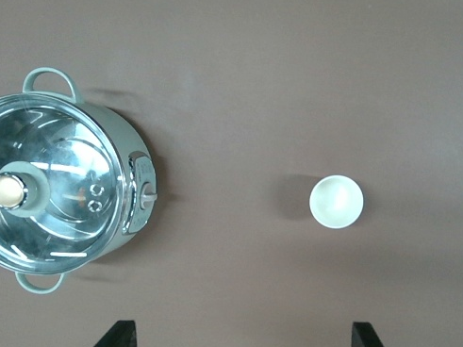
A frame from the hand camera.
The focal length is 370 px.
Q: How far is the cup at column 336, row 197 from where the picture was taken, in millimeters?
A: Roughly 547 mm.
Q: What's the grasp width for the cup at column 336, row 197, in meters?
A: Somewhere near 0.077 m.
